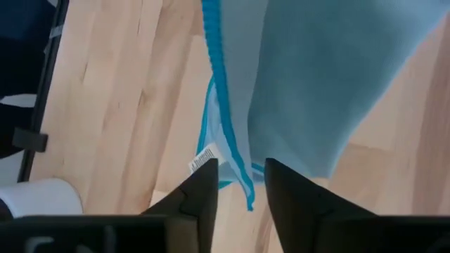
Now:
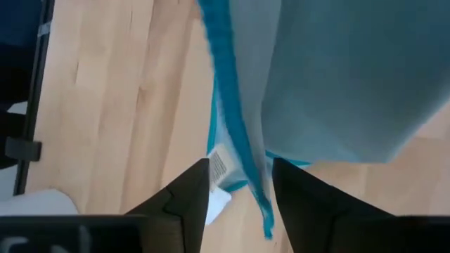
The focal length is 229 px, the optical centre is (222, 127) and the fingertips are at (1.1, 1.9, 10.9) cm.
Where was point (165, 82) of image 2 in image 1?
[166, 87]
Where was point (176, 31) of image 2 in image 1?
[178, 42]
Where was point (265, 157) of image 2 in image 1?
[250, 161]
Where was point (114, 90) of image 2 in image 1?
[119, 91]
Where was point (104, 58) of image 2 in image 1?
[112, 62]
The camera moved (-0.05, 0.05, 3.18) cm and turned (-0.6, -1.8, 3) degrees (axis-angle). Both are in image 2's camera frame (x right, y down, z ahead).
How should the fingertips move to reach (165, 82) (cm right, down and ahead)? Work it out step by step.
In image 1: (166, 87)
Lens distortion: small
Without the rotation = (166, 87) rotated by (0.6, 1.8, -3) degrees = (171, 88)
Parallax in x = 171 - 165 = 6 px, too small to triangulate
Depth ≈ 24.1 cm
Right of the camera = (x - centre x) * depth / focal length = (165 - 222) * 24.1 / 229 = -6.0 cm
Down from the camera = (y - centre y) * depth / focal length = (82 - 127) * 24.1 / 229 = -4.7 cm
Offset = (right, down, depth) - fingertips = (-6.0, -4.7, 24.1) - (1.1, 1.9, 10.9) = (-7.1, -6.6, 13.2) cm
If I closed now, would that point be between the fingertips? no
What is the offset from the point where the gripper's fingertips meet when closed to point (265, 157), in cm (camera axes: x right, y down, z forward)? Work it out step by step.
In image 1: (250, 161)
Lens distortion: small
Without the rotation = (250, 161) rotated by (0.6, 1.8, -3) degrees = (259, 157)
Parallax in x = 259 - 265 = -6 px, too small to triangulate
Depth ≈ 11.7 cm
Right of the camera = (x - centre x) * depth / focal length = (265 - 222) * 11.7 / 229 = 2.2 cm
Down from the camera = (y - centre y) * depth / focal length = (157 - 127) * 11.7 / 229 = 1.5 cm
Offset = (right, down, depth) - fingertips = (2.2, 1.5, 11.7) - (1.1, 1.9, 10.9) = (1.1, -0.4, 0.8) cm
If I closed now, would that point be between the fingertips? maybe
